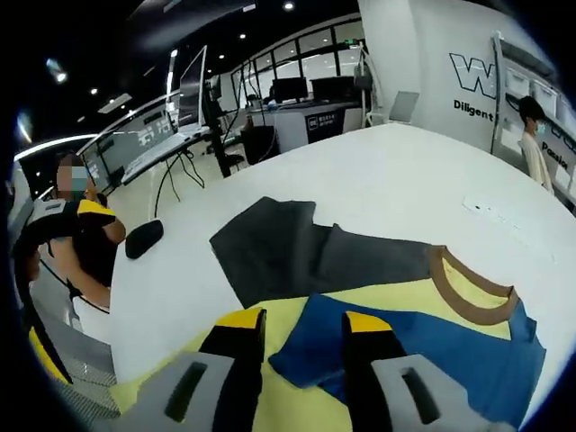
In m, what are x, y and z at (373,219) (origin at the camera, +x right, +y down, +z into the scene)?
(0.101, -0.009, 0.244)

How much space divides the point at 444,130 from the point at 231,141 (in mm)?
3959

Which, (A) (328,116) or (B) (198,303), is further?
(A) (328,116)

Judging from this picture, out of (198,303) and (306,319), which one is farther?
(198,303)

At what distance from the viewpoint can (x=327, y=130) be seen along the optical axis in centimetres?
196.5

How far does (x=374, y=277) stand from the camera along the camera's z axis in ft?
0.563

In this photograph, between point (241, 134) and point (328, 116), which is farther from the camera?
point (241, 134)

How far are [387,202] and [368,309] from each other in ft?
0.594

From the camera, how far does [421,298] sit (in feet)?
0.468

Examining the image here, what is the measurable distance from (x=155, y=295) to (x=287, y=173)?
335mm

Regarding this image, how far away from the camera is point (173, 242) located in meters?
0.268

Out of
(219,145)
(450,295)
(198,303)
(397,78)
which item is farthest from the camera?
(397,78)

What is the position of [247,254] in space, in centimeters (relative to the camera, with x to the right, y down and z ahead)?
(-6.0, 3.4, 22.0)

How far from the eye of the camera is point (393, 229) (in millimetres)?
224

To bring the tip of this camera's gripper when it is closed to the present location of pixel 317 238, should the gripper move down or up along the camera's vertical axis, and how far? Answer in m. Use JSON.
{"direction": "up", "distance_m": 0.040}

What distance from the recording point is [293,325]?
0.487 ft

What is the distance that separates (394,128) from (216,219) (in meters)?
0.794

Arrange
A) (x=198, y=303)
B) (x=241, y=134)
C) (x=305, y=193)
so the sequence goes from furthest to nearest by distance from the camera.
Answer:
(x=241, y=134) → (x=305, y=193) → (x=198, y=303)

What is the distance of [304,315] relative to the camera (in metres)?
0.152

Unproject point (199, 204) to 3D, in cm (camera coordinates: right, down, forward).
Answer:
(-20.3, -4.3, 35.1)

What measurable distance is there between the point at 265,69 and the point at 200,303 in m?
5.558

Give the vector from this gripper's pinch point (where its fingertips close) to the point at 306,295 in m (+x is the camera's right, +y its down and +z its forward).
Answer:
(-0.004, 0.010, 0.042)

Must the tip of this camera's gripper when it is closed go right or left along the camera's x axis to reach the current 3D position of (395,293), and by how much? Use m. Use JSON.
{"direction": "right", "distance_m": 0.080}

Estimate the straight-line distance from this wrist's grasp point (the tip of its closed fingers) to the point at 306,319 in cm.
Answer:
3.3

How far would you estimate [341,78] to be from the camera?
2.393m

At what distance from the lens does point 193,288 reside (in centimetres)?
19.3

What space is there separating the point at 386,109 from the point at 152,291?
251.5 cm
